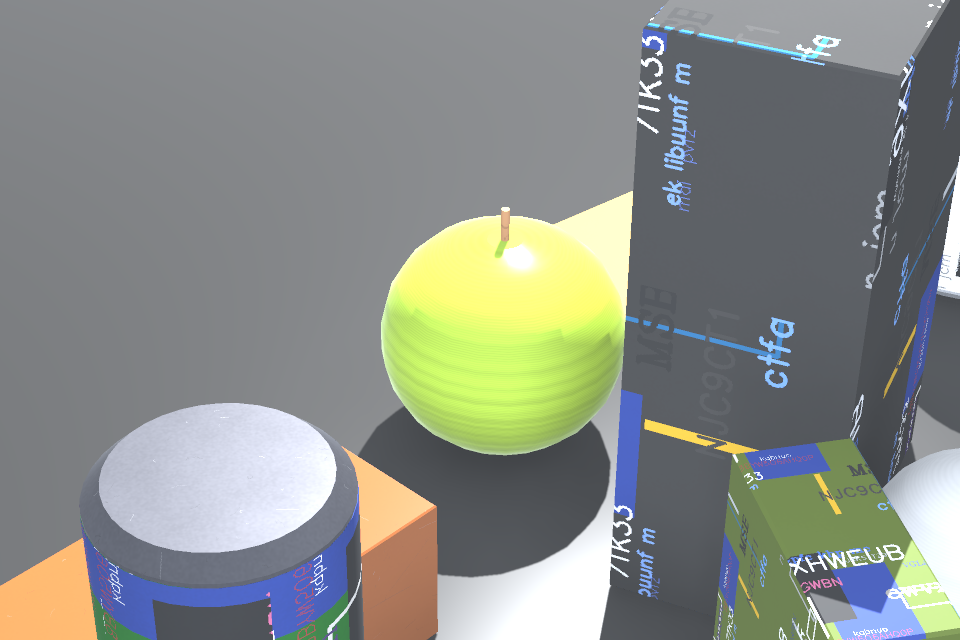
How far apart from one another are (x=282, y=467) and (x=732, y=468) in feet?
0.411

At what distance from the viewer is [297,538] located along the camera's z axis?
359 mm

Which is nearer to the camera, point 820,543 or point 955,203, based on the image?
point 820,543

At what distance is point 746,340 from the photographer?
0.480 m

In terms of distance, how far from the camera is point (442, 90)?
0.784 meters

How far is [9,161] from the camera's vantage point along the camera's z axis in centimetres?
73.5

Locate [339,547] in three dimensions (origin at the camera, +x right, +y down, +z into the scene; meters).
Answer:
(-0.026, 0.043, 0.367)

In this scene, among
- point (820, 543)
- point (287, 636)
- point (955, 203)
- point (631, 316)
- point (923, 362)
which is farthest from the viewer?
point (955, 203)

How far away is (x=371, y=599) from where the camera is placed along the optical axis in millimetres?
498

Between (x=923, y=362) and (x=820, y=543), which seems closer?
(x=820, y=543)

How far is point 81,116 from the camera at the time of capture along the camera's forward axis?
0.764 meters

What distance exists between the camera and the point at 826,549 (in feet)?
1.393

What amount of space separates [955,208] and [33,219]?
32.2cm

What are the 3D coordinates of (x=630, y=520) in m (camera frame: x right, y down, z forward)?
(0.041, 0.054, 0.528)

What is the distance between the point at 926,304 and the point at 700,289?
0.343 feet

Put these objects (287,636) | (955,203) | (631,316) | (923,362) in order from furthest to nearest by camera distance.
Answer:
(955,203), (923,362), (631,316), (287,636)

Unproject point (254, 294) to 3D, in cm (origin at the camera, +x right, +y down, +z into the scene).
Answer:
(-7.6, -0.9, 66.3)

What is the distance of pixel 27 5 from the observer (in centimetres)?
84.5

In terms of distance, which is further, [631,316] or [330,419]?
[330,419]

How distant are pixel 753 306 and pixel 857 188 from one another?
0.145ft

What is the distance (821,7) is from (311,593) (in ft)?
0.621

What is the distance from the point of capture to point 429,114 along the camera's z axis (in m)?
0.768

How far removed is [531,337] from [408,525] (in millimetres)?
78
